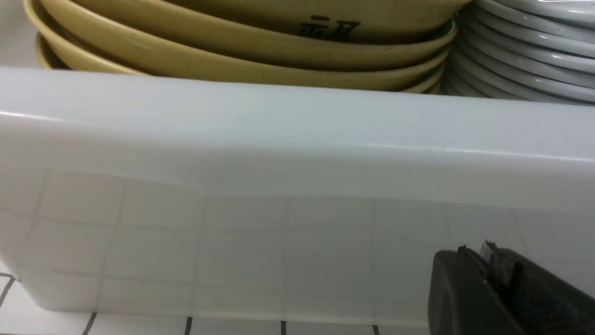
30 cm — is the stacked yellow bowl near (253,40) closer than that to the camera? Yep
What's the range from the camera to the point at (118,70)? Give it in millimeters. 170 mm
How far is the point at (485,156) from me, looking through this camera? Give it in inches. 4.8 in
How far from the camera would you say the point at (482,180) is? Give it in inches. 4.9 in
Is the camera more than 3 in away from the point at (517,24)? Yep
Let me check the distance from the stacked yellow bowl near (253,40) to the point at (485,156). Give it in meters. 0.085 m
